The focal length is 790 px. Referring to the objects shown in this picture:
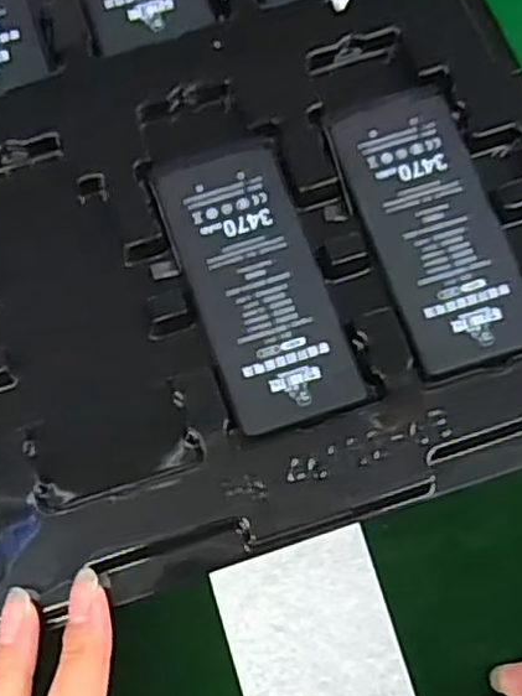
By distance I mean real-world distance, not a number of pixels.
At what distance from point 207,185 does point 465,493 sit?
135 mm

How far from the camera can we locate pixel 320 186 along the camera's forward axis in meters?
0.282

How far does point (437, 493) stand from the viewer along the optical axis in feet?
0.833

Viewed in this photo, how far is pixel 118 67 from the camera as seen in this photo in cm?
29.2

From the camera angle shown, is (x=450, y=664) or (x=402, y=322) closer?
(x=450, y=664)

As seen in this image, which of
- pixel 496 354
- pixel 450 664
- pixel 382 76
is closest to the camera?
pixel 450 664

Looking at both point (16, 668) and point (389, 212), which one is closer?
point (16, 668)

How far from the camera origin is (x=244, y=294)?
0.269m

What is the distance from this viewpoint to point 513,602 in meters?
0.250

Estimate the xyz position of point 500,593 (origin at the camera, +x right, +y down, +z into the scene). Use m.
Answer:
(0.076, 0.078, 0.250)

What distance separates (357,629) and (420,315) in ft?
0.343

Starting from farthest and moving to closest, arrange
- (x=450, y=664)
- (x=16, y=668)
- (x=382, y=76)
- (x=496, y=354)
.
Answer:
1. (x=382, y=76)
2. (x=496, y=354)
3. (x=450, y=664)
4. (x=16, y=668)

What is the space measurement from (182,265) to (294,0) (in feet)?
0.358

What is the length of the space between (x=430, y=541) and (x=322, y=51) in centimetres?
17.4

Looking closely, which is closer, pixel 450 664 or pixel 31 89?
pixel 450 664

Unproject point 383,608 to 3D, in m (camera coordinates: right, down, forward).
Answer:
(0.039, 0.082, 0.244)

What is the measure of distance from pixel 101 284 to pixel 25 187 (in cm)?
4.4

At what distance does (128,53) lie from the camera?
0.295 meters

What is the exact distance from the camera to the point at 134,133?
11.14 inches

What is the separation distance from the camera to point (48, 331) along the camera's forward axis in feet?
0.858

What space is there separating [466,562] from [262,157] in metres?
0.152

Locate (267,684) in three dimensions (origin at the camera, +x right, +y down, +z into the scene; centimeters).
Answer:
(0.2, 10.4, 23.4)

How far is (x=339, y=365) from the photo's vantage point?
0.261 m
